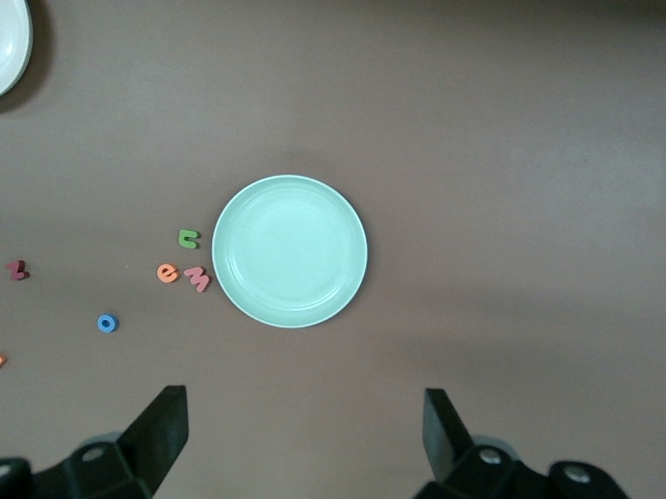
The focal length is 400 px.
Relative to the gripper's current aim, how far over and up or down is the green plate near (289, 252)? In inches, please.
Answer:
In the plane normal to the approach direction, the tool must move to align with the green plate by 1.8 in left and 0.6 in up.
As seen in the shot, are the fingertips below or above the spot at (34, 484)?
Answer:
The fingertips appear above the spot at (34, 484) in the shot.
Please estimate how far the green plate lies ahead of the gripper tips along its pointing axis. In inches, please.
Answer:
The approach depth from the fingertips to the green plate is about 14.7 in.
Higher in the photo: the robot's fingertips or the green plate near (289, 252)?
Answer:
The green plate near (289, 252) is higher in the photo.
